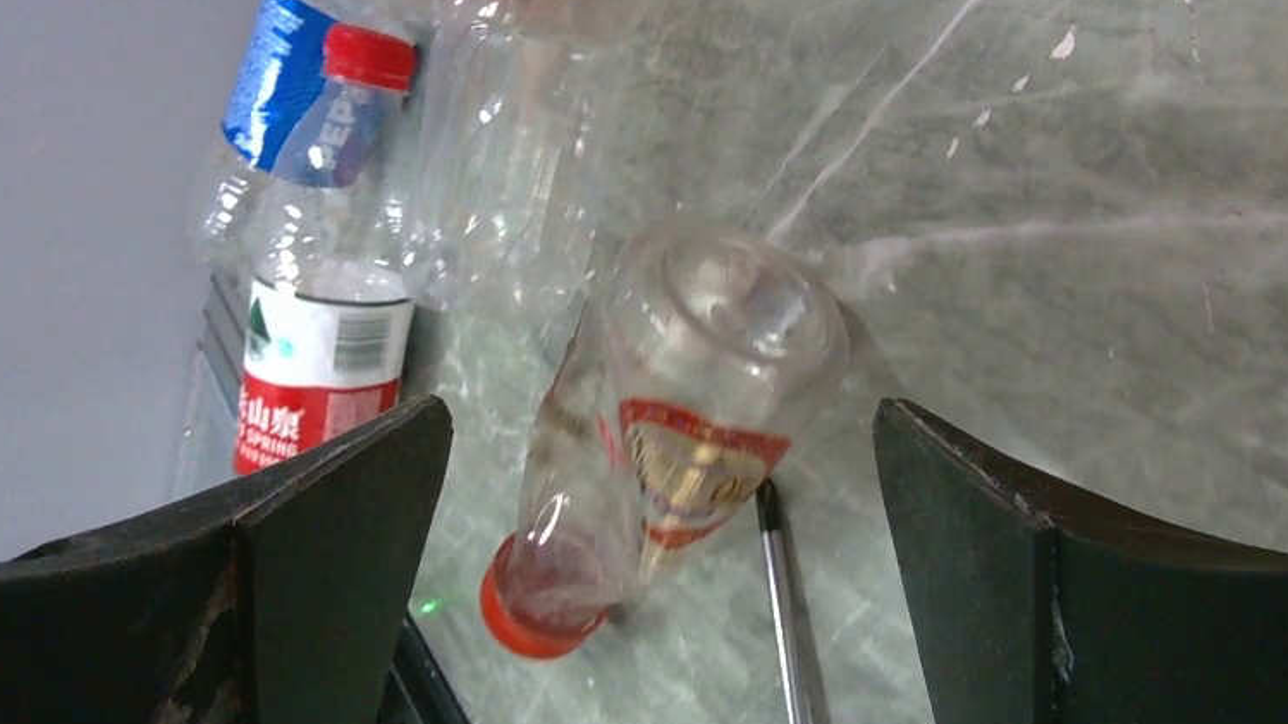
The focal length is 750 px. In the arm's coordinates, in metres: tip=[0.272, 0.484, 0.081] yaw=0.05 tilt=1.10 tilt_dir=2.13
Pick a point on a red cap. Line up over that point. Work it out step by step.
Red cap: pixel (365, 55)
Where the gripper would land: (680, 411)
Gap right in the picture ≈ -0.177 m
Gap up in the picture ≈ 0.123 m
Picture right, in the arm's axes = (cos(yaw), sin(yaw)) = (cos(0.05), sin(0.05)) = (0.999, 0.050)
Picture up, in the arm's axes = (-sin(yaw), cos(yaw)) = (-0.050, 0.999)
Move = gap right × picture right + gap up × picture up = -0.177 × (0.999, 0.050) + 0.123 × (-0.050, 0.999) = (-0.183, 0.114) m
Goal = tip + move = (0.272, 0.484) + (-0.183, 0.114) = (0.089, 0.598) m
Length of the move = √((-0.183)² + 0.114²) = 0.216 m
Lined up to begin with (within 0.02 m)? 0.216 ≥ 0.02, so no
